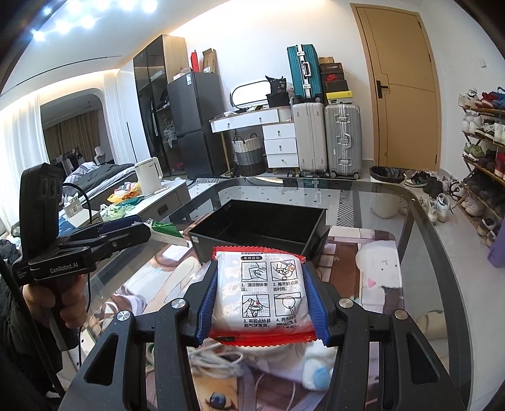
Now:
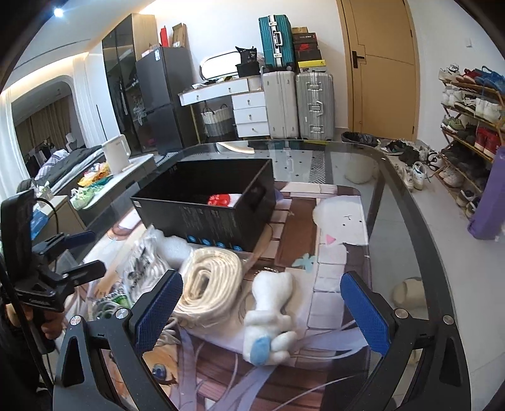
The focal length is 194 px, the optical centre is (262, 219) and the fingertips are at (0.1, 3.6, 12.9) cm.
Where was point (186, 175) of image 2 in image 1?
[240, 215]
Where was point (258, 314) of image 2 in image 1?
[318, 349]
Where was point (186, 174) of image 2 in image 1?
[240, 213]
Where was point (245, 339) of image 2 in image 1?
[305, 370]
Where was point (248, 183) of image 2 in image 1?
[310, 233]
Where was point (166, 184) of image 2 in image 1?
[220, 222]
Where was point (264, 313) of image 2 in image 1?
[323, 349]
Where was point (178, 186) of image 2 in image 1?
[230, 224]
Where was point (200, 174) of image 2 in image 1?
[255, 215]
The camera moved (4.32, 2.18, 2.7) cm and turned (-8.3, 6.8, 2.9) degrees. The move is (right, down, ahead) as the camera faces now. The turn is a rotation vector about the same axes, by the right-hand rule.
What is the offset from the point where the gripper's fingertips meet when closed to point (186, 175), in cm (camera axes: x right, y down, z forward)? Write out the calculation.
In image 1: (240, 215)
Lens distortion: too large to triangulate
Estimated depth ≈ 31.7 cm
Right of the camera ≈ -13.2 cm
Down from the camera ≈ -7.6 cm
Offset = (right, down, depth) - fingertips = (-13.2, -7.6, 31.7) - (0.1, 3.6, 12.9) = (-13.3, -11.2, 18.8) cm
Between the fingers? no
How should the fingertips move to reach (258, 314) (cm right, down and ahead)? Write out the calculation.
In image 1: (318, 349)
Lens distortion: too large to triangulate
Estimated depth ≈ 13.3 cm
Right of the camera ≈ -0.3 cm
Down from the camera ≈ 7.2 cm
Offset = (right, down, depth) - fingertips = (-0.3, 7.2, 13.3) - (0.1, 3.6, 12.9) = (-0.4, 3.6, 0.4) cm
Between the fingers? no
